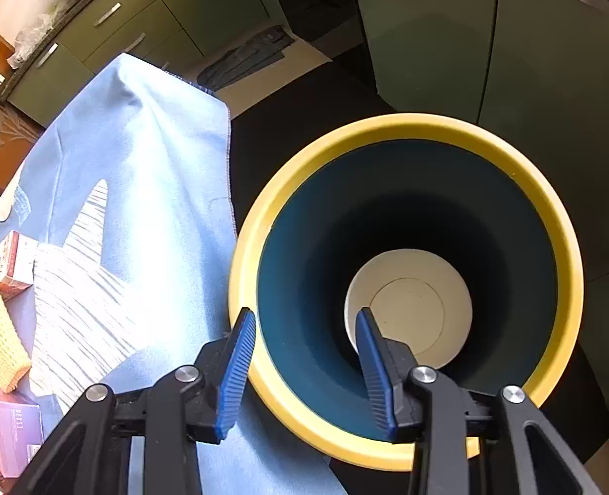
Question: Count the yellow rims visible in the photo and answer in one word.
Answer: one

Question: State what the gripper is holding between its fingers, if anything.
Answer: nothing

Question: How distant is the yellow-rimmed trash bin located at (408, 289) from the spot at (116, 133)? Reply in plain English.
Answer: That's roughly 12.6 inches.

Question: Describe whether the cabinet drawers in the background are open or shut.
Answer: shut

